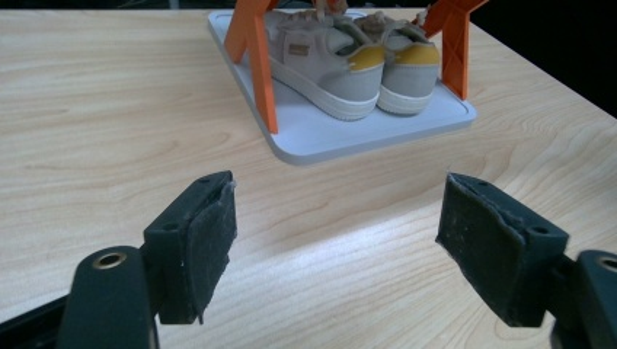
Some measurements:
| the spot at pixel <299, 41> camera range | 287mm. |
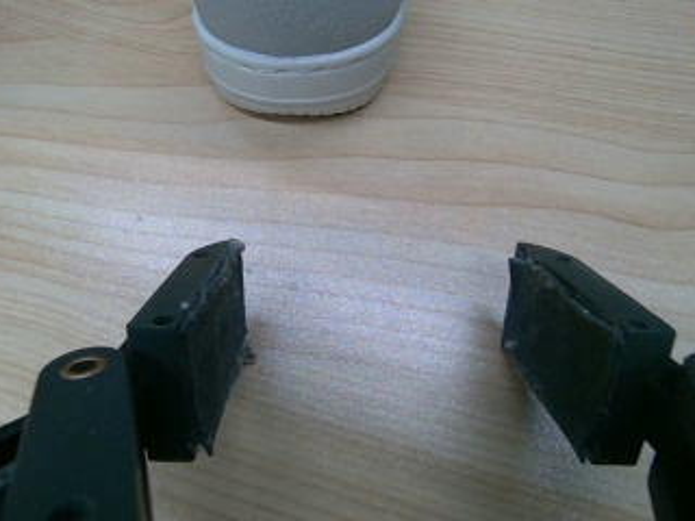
| the spot at pixel <35, 307> camera range | 109mm. |
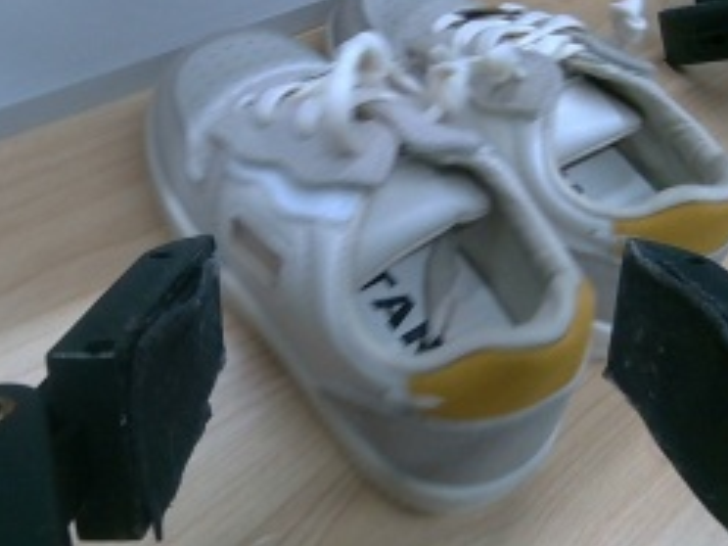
| the spot at pixel <418, 474> camera range | 158mm. |
